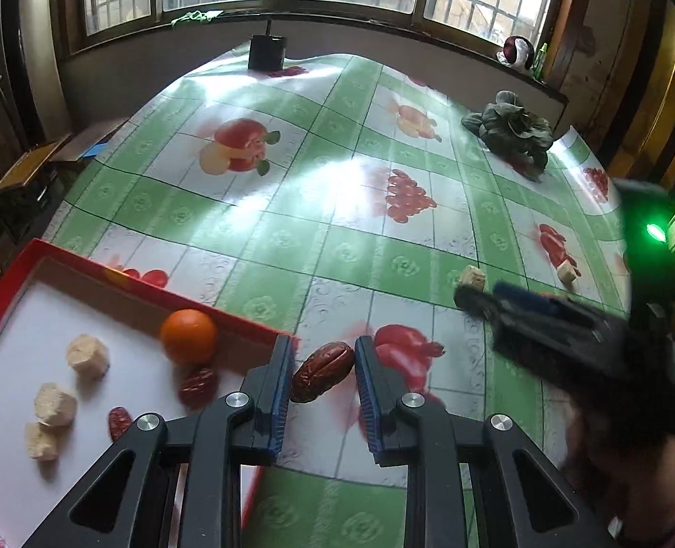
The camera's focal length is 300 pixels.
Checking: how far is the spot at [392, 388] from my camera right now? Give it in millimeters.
88 mm.
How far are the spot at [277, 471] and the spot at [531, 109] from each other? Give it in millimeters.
1550 mm.
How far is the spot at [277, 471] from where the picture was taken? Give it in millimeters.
136 mm.
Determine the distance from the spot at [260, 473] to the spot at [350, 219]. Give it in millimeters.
214 mm.
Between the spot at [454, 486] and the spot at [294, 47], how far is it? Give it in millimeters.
1359 mm.
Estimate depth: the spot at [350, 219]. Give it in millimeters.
265 mm.
